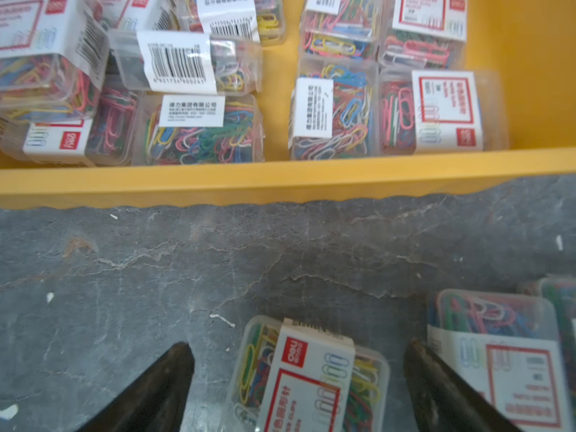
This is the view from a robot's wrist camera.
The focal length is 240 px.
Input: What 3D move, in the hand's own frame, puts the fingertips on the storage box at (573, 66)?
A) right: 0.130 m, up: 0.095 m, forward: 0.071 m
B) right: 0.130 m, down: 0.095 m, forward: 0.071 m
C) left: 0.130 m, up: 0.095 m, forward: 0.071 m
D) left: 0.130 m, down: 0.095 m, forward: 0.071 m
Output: A
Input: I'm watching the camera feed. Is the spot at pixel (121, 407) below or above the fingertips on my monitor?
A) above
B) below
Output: B
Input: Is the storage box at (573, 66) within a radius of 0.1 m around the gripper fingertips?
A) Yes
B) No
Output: B
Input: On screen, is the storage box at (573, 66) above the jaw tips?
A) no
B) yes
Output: B
